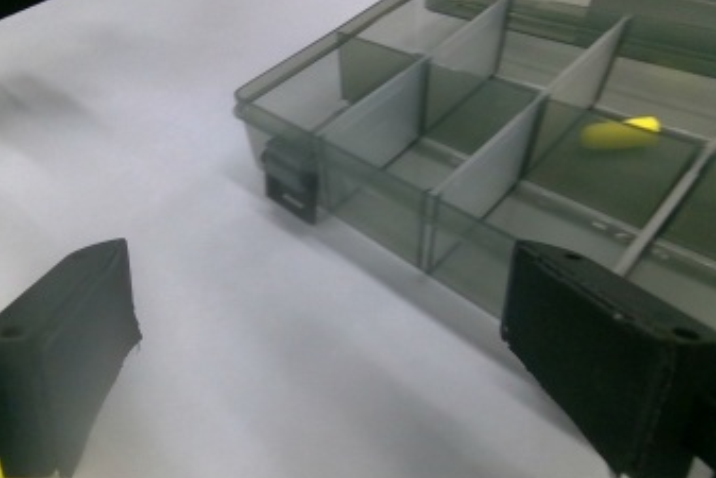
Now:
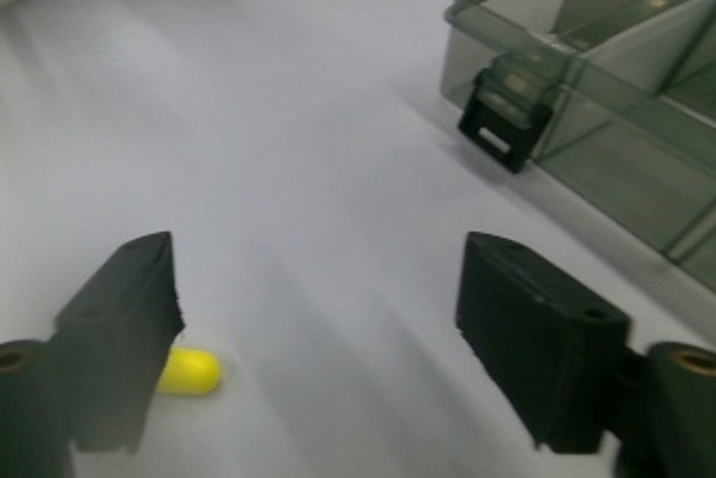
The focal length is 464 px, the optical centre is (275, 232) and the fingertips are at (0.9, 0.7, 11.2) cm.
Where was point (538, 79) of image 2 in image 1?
[298, 154]
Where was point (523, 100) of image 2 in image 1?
[294, 171]
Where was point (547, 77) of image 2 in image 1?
[302, 152]
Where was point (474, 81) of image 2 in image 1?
[262, 160]
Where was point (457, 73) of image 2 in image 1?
[259, 152]
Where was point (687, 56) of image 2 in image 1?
[427, 109]
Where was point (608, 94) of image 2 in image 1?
[342, 161]
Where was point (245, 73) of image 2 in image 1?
[102, 178]
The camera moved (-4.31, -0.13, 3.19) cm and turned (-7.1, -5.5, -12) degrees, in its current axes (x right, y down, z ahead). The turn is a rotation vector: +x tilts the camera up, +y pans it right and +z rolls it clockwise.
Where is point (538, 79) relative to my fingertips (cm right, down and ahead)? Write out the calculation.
Same point in image 1: (298, 154)
Lens distortion: small
Without the rotation = (298, 154) rotated by (7.1, 5.5, 12) degrees = (367, 104)
Disparity in x = 367 - 538 = -171 px
Pixels from centre = 367 - 275 = 92 px
Depth = (focal length * move right - pixels from centre * move ahead) / disparity = (464 * (-4.31) - 92 * 3.19) / (-171) = (-1999.84 - 293.48) / (-171) = -2293.32 / (-171) = 13.4 cm
Right of the camera = (x - centre x) * depth / focal length = (538 - 275) * 13.4 / 464 = 7.6 cm
Down from the camera = (y - centre y) * depth / focal length = (79 - 232) * 13.4 / 464 = -4.4 cm
Offset = (right, down, depth) - fingertips = (7.6, -4.4, 13.4) - (0.9, 0.7, 11.2) = (6.7, -5.1, 2.2) cm
Between the fingers? no
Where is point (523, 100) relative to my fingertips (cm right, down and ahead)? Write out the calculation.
Same point in image 1: (294, 171)
Lens distortion: small
Without the rotation = (294, 171) rotated by (7.1, 5.5, 12) degrees = (359, 121)
Disparity in x = 359 - 523 = -164 px
Pixels from centre = 359 - 275 = 84 px
Depth = (focal length * move right - pixels from centre * move ahead) / disparity = (464 * (-4.31) - 84 * 3.19) / (-164) = (-1999.84 - 267.96) / (-164) = -2267.8 / (-164) = 13.8 cm
Right of the camera = (x - centre x) * depth / focal length = (523 - 275) * 13.8 / 464 = 7.4 cm
Down from the camera = (y - centre y) * depth / focal length = (100 - 232) * 13.8 / 464 = -3.9 cm
Offset = (right, down, depth) - fingertips = (7.4, -3.9, 13.8) - (0.9, 0.7, 11.2) = (6.5, -4.6, 2.6) cm
Between the fingers? no
